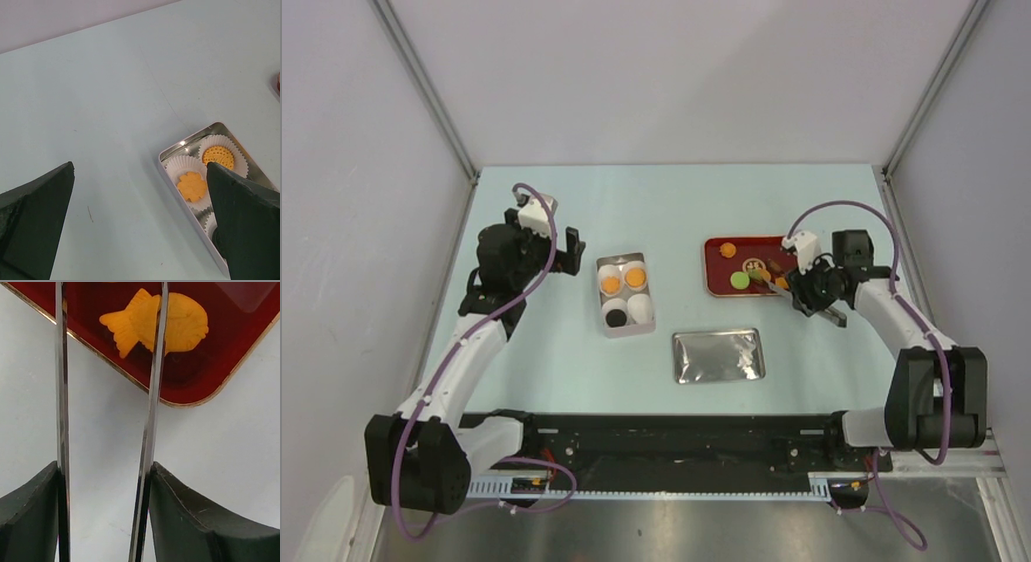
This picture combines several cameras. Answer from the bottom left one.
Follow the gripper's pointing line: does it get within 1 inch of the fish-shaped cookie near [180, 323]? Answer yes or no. No
